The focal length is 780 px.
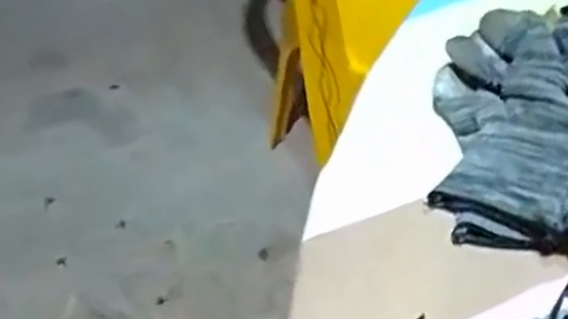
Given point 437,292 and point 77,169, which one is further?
point 77,169

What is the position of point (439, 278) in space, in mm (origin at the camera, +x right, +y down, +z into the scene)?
(71, 54, 352)

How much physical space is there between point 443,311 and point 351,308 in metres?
0.042

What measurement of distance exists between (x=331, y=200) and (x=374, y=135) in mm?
65

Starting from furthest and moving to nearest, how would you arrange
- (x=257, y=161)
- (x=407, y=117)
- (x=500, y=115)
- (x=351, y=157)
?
(x=257, y=161), (x=407, y=117), (x=351, y=157), (x=500, y=115)

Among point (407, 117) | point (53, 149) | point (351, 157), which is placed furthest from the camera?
point (53, 149)

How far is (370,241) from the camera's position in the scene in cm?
36.5

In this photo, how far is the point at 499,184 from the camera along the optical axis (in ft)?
1.169

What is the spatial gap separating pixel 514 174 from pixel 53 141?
5.433 feet

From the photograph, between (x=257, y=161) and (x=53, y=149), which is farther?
(x=53, y=149)

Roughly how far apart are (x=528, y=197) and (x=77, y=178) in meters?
1.606

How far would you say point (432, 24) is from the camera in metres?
0.503

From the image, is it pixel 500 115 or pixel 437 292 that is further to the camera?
pixel 500 115

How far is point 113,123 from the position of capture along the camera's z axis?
186.6cm

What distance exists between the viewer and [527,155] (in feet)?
1.177

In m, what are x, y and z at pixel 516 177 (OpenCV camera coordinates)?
(0.107, 0.008, 0.354)

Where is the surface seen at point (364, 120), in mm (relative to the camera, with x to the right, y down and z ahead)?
(47, -23, 451)

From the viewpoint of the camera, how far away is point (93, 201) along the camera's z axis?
5.984ft

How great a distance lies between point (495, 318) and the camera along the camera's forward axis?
32.5cm

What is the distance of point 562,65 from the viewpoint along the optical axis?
0.390 metres

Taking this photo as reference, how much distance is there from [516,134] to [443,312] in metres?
0.097

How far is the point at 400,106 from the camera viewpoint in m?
0.486

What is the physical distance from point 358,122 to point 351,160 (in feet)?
0.084
